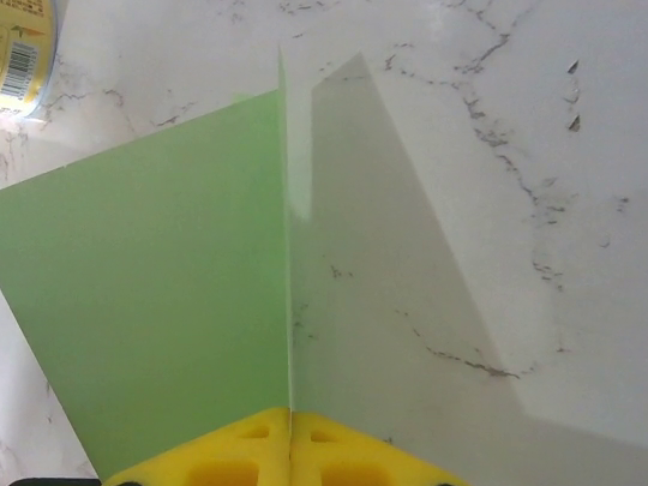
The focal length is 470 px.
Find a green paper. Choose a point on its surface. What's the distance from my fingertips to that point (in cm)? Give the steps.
Where the fingertips would meet: pixel (290, 435), depth ≈ 9.3 cm
Green paper: pixel (137, 258), depth ≈ 12.7 cm
Ahead = object depth - fingertip depth = 12.7 - 9.3 = 3.4 cm
Right of the fingertips ≈ -4.1 cm
Down from the fingertips ≈ -3.5 cm
Distance = sqrt(ahead^2 + right^2 + down^2) = sqrt(3.4^2 + (-4.1)^2 + (-3.5)^2) = 6.4 cm
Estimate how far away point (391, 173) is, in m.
0.11
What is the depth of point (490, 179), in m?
0.10
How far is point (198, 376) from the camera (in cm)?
13.3
